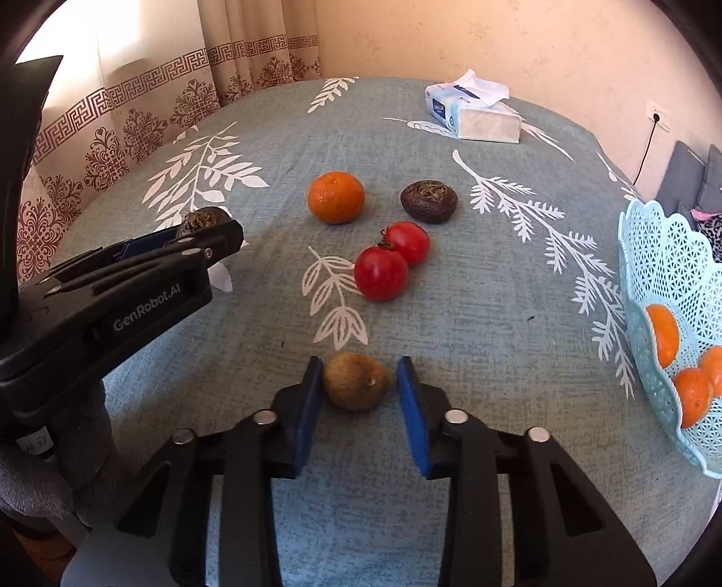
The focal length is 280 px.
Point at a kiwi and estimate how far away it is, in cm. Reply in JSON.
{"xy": [356, 381], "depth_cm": 10.6}
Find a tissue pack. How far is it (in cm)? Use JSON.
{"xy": [474, 110], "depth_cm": 25.0}
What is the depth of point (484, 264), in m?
0.165
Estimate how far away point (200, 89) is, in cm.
41.5
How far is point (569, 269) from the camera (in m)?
0.159
